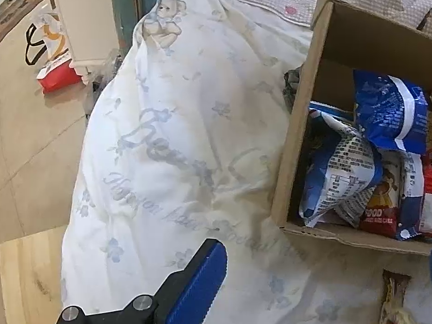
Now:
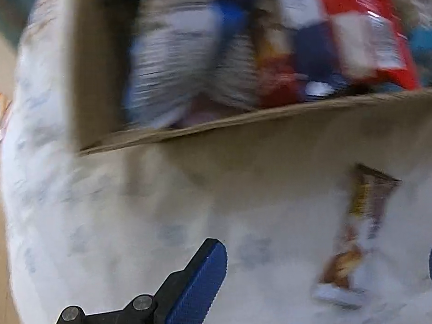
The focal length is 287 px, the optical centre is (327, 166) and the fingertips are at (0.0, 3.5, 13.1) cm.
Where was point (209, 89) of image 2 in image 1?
[338, 206]
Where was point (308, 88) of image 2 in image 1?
[401, 232]
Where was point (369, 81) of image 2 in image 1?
[427, 235]
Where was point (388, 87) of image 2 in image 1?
out of view
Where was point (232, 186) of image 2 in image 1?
[326, 267]
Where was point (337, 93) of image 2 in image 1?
[410, 238]
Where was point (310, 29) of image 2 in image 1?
[412, 198]
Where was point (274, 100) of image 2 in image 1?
[374, 228]
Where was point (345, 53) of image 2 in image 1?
[423, 217]
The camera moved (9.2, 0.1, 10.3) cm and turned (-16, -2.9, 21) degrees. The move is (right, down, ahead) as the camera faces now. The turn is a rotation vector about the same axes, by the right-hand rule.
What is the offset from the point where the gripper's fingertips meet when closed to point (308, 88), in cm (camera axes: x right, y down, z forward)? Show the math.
Match in image 1: (401, 232)
Lens distortion: small
With the camera's turn undone = (401, 232) rotated by (16, 2.9, -21) degrees = (420, 119)
Disparity in x = 420 − 308 = 112 px
Pixels from centre = 420 − 327 = 93 px
Depth = (focal length × move right − pixels from centre × move ahead) ÷ disparity = (287 × 9.2 − 93 × 10.3) ÷ 112 = (2640.4 − 957.9) ÷ 112 = 1682.5 ÷ 112 = 15.0 cm
Right of the camera = (x − centre x) × depth ÷ focal length = (308 − 327) × 15.0 ÷ 287 = -1.0 cm
Down from the camera = (y − centre y) × depth ÷ focal length = (88 − 166) × 15.0 ÷ 287 = -4.1 cm
Offset = (right, down, depth) − fingertips = (-1.0, -4.1, 15.0) − (0.0, 3.5, 13.1) = (-1.0, -7.6, 1.9) cm
Would the fingertips close on that exact spot? no
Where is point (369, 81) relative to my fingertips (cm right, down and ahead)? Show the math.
Match in image 1: (427, 235)
Lens distortion: too large to triangulate
Depth by eye ≈ 15.5 cm
Right of the camera ≈ 2.4 cm
Down from the camera ≈ -4.8 cm
Offset = (right, down, depth) − fingertips = (2.4, -4.8, 15.5) − (0.0, 3.5, 13.1) = (2.4, -8.3, 2.4) cm
Would the fingertips close on that exact spot? no
